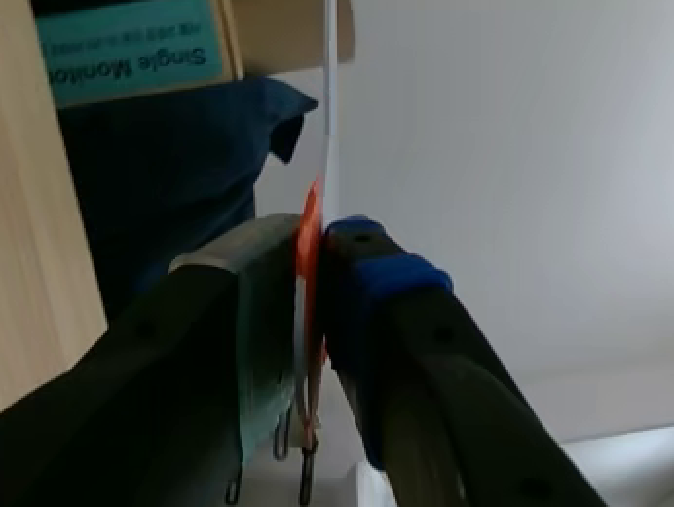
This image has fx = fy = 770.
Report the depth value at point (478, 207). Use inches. The depth is 68.6 inches.
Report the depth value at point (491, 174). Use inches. The depth is 64.2 inches.
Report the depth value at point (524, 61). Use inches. The depth is 52.9 inches.
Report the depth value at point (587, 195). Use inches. The depth is 67.4 inches.
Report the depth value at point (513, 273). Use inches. The depth is 79.2 inches.
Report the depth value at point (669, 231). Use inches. The depth is 73.5 inches.
